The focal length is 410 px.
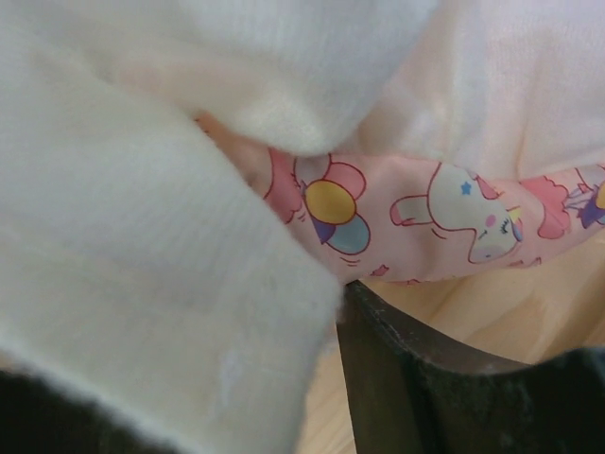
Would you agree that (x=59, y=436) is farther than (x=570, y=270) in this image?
No

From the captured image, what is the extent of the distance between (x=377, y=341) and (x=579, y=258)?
243mm

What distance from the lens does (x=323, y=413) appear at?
26.7 centimetres

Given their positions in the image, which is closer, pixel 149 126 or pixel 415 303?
pixel 149 126

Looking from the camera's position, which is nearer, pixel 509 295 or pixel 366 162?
pixel 366 162

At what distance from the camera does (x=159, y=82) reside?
0.103m

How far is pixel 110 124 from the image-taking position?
88 millimetres

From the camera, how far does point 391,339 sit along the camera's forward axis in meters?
0.086

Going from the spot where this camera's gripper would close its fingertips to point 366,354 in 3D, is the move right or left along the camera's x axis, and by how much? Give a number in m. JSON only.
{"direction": "right", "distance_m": 0.025}

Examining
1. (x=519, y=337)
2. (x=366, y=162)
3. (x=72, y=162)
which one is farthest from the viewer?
(x=519, y=337)

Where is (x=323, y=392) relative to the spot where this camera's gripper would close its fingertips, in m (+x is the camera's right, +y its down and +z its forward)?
(0.025, 0.090, 0.121)

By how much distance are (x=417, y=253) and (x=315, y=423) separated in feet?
0.547

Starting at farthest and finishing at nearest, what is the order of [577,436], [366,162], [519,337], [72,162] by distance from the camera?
[519,337] → [366,162] → [72,162] → [577,436]

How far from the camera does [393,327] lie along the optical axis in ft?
0.309

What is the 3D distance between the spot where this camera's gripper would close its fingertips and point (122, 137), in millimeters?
78

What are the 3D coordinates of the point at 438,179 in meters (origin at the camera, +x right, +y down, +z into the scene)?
(0.048, -0.017, 0.150)

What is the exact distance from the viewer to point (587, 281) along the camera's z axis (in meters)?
0.265

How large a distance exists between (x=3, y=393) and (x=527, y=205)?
17.5cm

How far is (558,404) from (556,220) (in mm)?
161

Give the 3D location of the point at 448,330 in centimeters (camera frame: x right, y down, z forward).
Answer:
(9.4, 6.7, 27.0)

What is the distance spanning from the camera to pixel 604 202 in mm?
177

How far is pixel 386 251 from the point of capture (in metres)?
0.147

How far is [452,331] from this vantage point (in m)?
0.269

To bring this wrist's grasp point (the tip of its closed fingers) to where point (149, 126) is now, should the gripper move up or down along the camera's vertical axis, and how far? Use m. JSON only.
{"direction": "up", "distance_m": 0.043}

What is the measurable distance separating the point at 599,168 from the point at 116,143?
0.606ft

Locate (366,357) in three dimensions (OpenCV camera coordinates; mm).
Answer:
(13, 28, 87)

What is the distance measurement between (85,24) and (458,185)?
12.7cm
